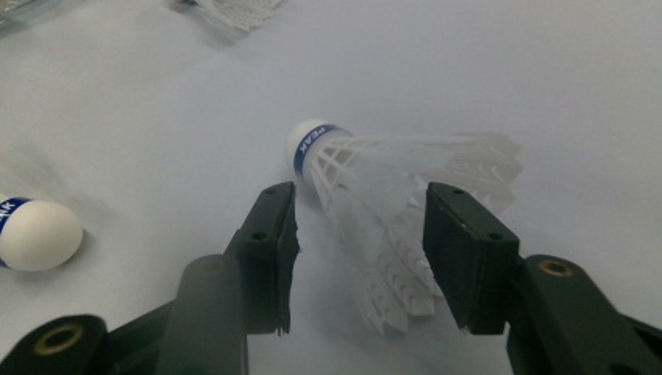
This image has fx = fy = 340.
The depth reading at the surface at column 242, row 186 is one hundred forty-seven millimetres.
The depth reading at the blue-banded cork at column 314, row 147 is one hundred twenty-one millimetres.
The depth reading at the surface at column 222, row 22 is two hundred sixteen millimetres.
